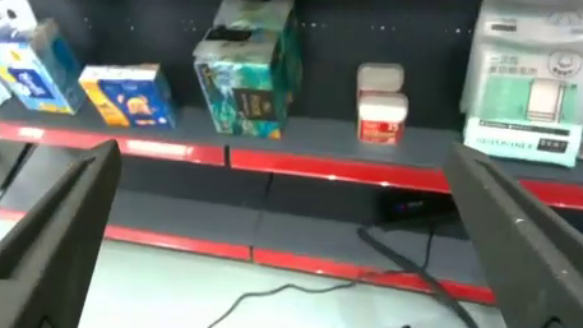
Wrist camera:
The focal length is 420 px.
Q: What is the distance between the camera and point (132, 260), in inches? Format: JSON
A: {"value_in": 48.3}
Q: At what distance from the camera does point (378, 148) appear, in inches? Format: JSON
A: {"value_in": 31.0}
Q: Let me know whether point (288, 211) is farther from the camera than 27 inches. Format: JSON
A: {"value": true}
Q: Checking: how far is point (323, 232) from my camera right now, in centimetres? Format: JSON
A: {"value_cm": 105.6}
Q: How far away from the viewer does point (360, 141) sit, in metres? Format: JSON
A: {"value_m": 0.800}
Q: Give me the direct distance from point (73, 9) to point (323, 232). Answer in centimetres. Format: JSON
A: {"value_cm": 80.5}
